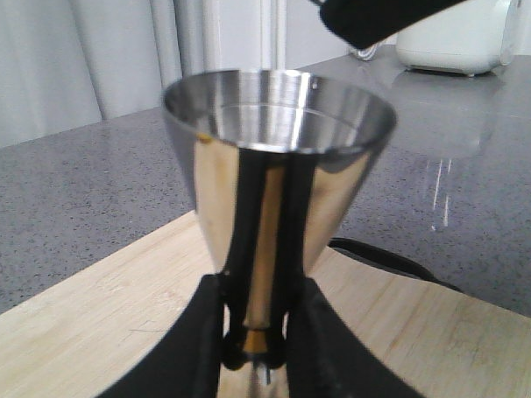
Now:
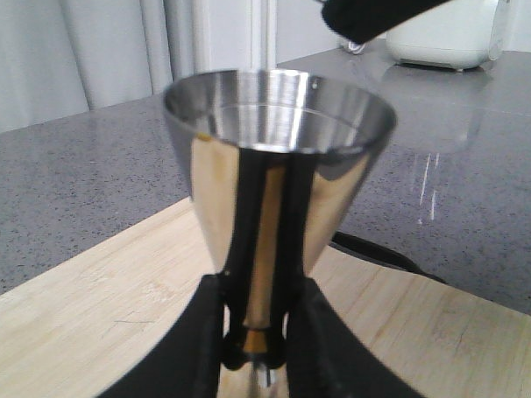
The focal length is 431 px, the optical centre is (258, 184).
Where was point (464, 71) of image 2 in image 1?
[476, 76]
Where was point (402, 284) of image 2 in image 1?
[417, 293]
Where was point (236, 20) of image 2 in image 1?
[246, 29]
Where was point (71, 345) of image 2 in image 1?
[88, 354]
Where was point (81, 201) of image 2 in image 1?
[95, 210]
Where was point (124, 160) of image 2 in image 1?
[137, 169]
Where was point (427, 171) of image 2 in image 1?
[439, 177]
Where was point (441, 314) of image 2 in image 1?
[456, 323]
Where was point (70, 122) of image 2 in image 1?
[84, 132]
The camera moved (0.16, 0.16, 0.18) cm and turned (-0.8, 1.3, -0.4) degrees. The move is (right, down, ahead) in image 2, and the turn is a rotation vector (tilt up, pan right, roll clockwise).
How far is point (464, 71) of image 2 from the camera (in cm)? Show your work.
In image 1: (476, 76)
Lens distortion: small
Corrected for the turn = (476, 76) rotated by (0.8, -1.3, 0.4) degrees = (465, 72)
Shift in x = 465 − 464 = 1 px, too small to triangulate
Depth ≈ 84.8 cm
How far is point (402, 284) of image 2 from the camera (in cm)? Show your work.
In image 1: (417, 293)
Lens distortion: small
Corrected for the turn = (417, 293) rotated by (0.8, -1.3, 0.4) degrees = (405, 287)
Shift in x = 405 − 402 = 3 px, too small to triangulate
Depth ≈ 24.5 cm
